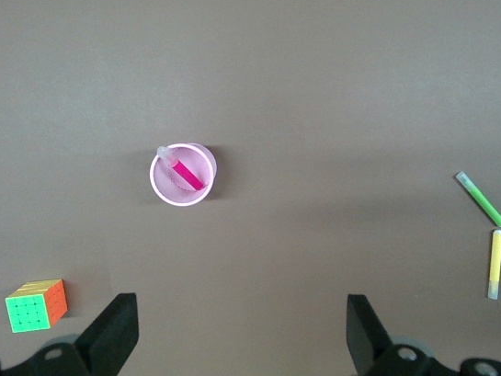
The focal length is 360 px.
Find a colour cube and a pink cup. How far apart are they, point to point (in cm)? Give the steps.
Colour cube: pixel (36, 306), depth ≈ 56.4 cm
Pink cup: pixel (168, 186), depth ≈ 56.5 cm
Gap across the image ≈ 28.7 cm
Depth gap = 56.5 - 56.4 = 0.1 cm
Straight-line distance = sqrt(gap across the image^2 + depth gap^2) = sqrt(28.7^2 + 0.1^2) = 28.7 cm
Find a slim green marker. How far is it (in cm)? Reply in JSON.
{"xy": [461, 176], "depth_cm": 62.7}
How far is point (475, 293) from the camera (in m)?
0.667
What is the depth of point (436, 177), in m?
0.630
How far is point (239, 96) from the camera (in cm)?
59.0
